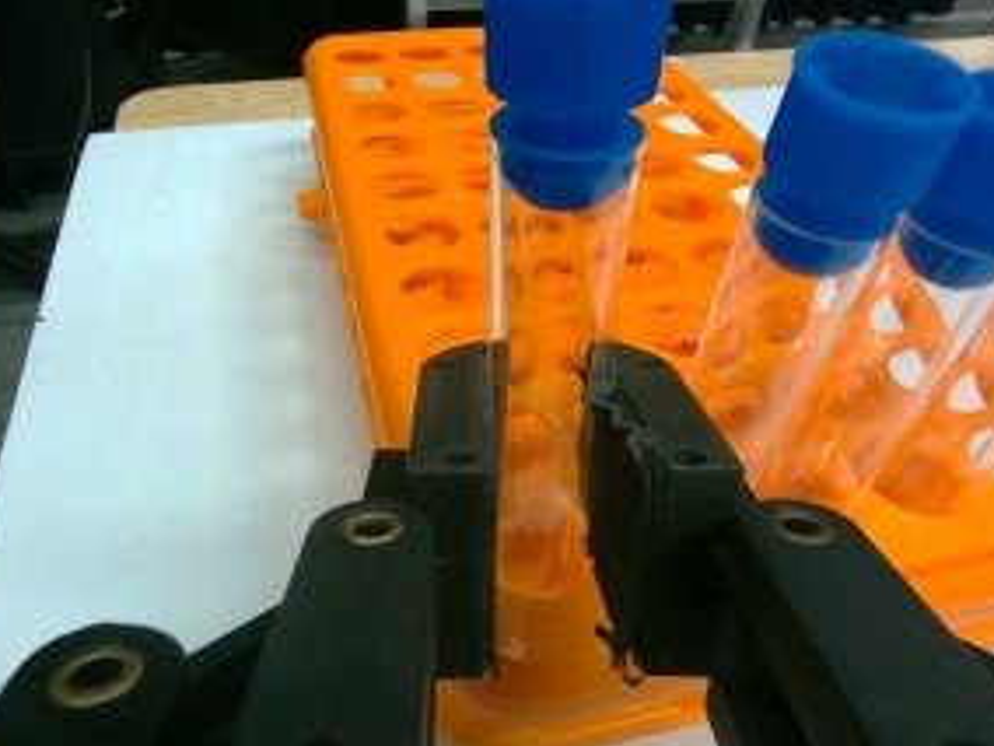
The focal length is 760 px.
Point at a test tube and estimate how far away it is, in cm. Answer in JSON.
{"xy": [880, 103], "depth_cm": 6.8}
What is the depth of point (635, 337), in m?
0.154
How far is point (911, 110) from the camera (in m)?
0.067
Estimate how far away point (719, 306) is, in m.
0.091
